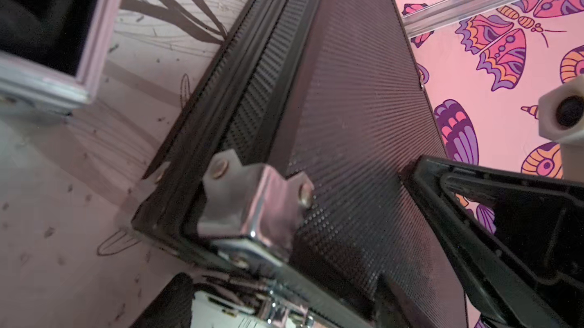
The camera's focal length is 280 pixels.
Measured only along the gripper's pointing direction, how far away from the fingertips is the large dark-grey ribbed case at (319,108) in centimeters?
Around 1.9 cm
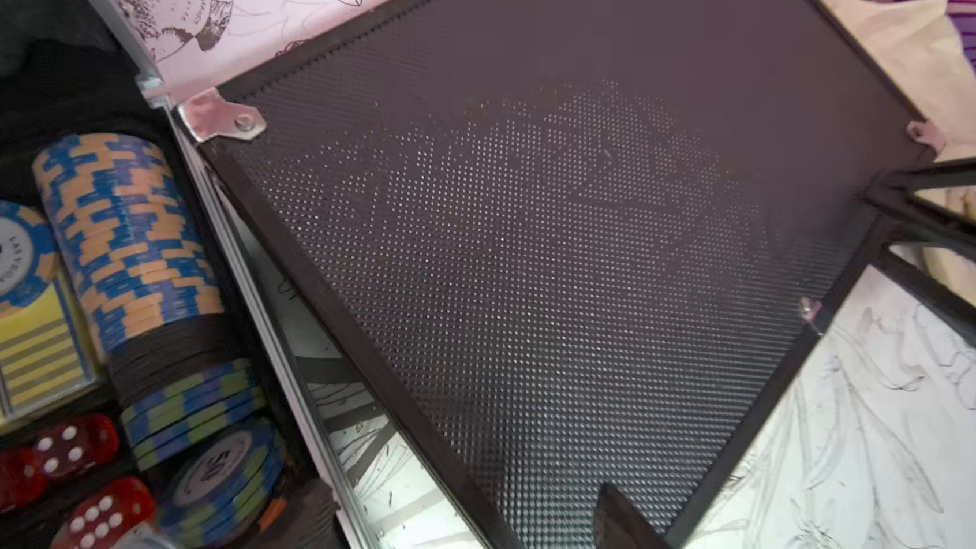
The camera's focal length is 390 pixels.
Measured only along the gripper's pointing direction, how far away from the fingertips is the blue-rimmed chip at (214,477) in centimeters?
Around 2.2 cm
